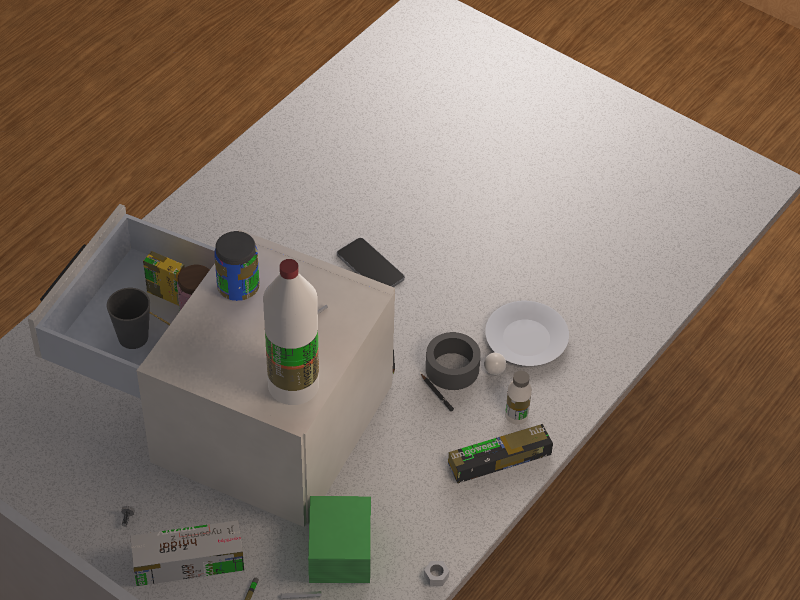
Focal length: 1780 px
- Which is at a greater distance from the camera, point (233, 481) or point (369, 145)?
A. point (369, 145) B. point (233, 481)
- A.
- Depth estimate for the ball seen at (495, 363), please.
A. 2.0 meters B. 3.4 meters C. 5.8 meters D. 9.7 meters
- B.
- Report the depth value at the box seen at (187, 553).
A. 2.1 meters B. 3.1 meters
- B.
- So how far away from us is point (72, 278) in this picture?
A. 1.6 meters B. 6.6 meters C. 13.6 meters D. 3.2 meters
- D.
- What is the depth value of point (498, 468)?
A. 7.2 meters B. 3.3 meters
- B.
- What distance is there between the box seen at (187, 553) and the ball seen at (495, 363)?
A. 0.7 meters B. 0.3 meters C. 0.4 meters
- A.
